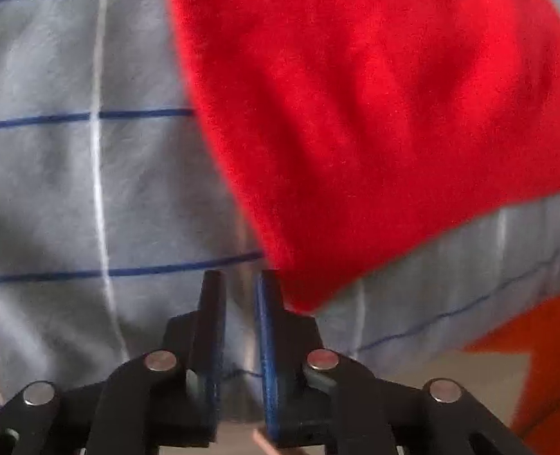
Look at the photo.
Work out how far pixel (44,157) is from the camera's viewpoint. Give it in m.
0.122
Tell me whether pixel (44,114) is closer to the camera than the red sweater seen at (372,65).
Yes.
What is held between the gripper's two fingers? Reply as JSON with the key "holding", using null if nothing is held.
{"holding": null}
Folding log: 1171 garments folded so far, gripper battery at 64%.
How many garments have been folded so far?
So far, 1171 garments have been folded.
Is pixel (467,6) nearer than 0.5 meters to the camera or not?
Yes.
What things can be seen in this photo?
A red cloth, a grey cloth with blue and white lines, a black two-fingered gripper, and part of an orange and pale surface are in view.
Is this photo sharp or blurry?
The photo is somewhat blurry, with soft edges and little fine detail.
